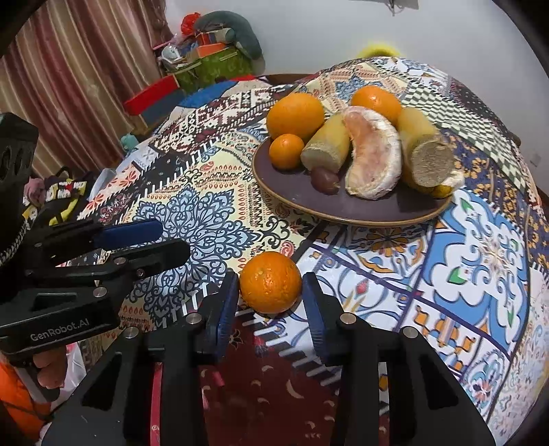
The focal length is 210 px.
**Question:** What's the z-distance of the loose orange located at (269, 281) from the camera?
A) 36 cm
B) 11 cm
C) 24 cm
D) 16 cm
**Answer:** B) 11 cm

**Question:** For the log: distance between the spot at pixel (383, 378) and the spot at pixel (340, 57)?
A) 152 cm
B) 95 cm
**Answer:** A) 152 cm

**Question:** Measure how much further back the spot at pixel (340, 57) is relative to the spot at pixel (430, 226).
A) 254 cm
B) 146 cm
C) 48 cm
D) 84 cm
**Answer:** D) 84 cm

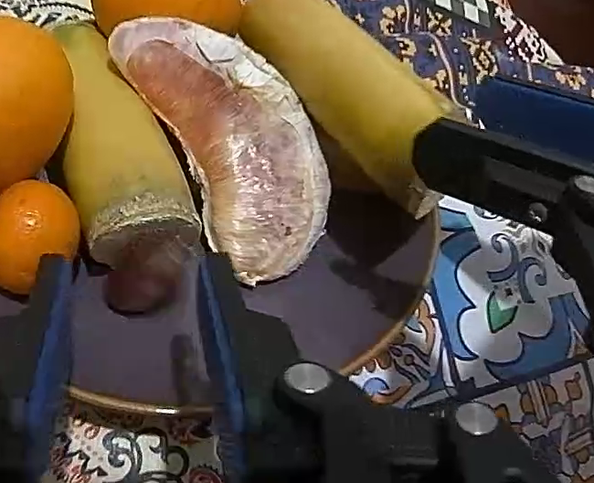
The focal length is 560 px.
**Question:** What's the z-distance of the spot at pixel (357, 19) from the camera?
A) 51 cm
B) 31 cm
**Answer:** B) 31 cm

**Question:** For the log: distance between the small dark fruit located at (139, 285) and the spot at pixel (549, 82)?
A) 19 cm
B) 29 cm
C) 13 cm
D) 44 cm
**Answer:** B) 29 cm

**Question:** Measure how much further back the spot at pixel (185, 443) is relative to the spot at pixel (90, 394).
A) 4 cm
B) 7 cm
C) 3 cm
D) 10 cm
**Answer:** C) 3 cm

